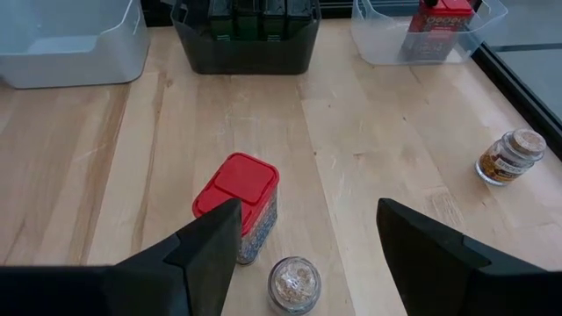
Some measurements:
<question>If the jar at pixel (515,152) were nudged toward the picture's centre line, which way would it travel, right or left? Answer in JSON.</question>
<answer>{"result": "left"}</answer>
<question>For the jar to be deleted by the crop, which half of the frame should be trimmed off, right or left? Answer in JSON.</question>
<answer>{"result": "right"}</answer>
